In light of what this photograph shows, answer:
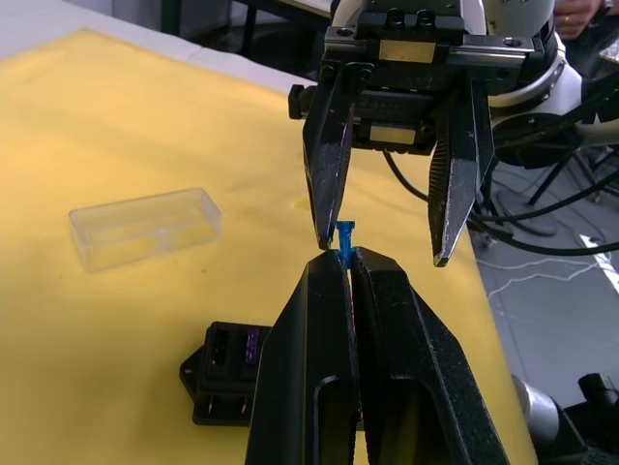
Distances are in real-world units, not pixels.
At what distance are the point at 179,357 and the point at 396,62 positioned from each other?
0.602 feet

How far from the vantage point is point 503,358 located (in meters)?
0.274

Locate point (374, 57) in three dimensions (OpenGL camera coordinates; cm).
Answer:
(2.4, 6.1, -13.4)

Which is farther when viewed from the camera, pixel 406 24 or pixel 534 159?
pixel 534 159

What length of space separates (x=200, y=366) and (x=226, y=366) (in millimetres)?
14

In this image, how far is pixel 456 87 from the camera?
13.1 cm

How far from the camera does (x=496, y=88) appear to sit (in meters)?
0.131

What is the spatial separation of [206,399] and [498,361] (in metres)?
0.206

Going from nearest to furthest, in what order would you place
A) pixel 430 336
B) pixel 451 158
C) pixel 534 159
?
pixel 430 336 → pixel 451 158 → pixel 534 159

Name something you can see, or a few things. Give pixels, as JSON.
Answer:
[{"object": "clear rectangular plastic cover", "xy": [145, 227]}]

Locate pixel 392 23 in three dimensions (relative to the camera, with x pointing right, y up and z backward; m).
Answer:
(0.028, 0.069, -0.127)

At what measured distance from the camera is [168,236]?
276mm

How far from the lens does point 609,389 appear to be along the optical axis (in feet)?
1.340

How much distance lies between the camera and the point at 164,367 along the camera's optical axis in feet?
0.673

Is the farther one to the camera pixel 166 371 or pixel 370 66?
pixel 166 371

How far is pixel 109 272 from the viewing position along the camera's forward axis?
0.795ft

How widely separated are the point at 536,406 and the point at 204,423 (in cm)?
33.7

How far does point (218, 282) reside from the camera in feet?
0.841
